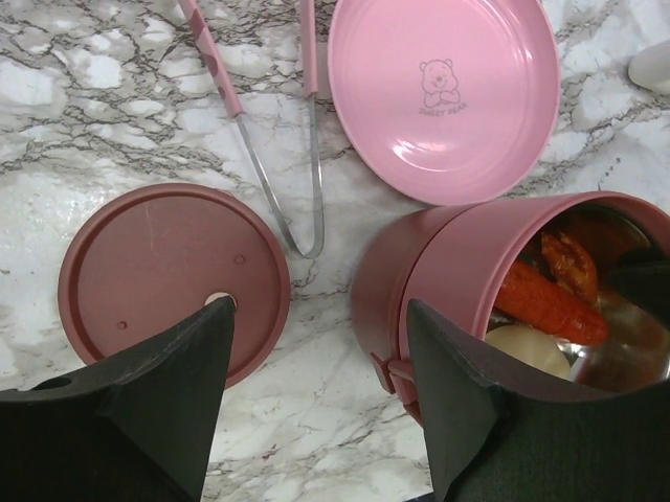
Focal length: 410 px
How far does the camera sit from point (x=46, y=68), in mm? Approximately 253 millimetres.
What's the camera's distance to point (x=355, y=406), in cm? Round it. Estimated at 33 centimetres.
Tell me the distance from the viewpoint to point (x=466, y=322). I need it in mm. Maybe 168 millimetres.
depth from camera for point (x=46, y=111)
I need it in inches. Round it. 10 inches from the camera.
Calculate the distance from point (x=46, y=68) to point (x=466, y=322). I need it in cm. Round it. About 29 centimetres apart.
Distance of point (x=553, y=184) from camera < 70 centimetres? yep
